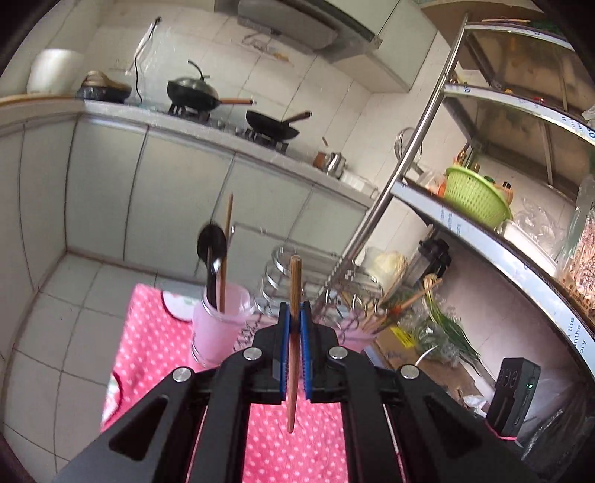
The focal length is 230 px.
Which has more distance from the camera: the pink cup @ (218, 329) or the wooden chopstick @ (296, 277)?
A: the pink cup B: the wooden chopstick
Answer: A
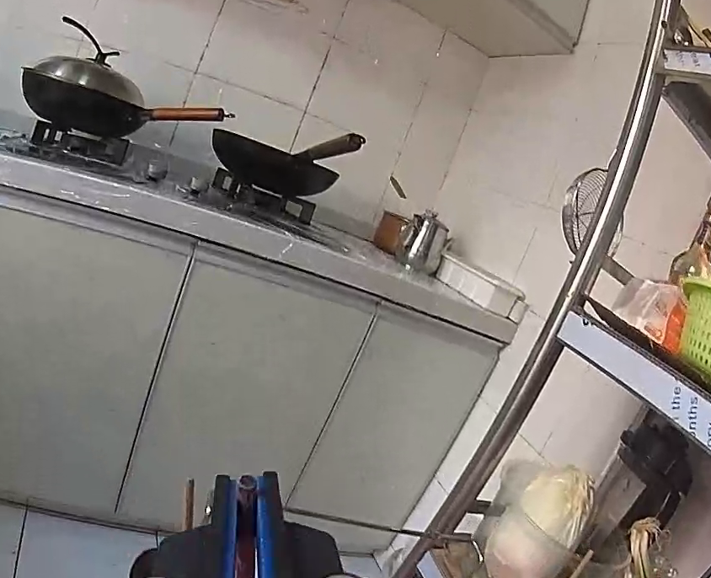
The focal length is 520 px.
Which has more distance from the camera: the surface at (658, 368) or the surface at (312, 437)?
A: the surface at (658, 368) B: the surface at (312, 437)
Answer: B
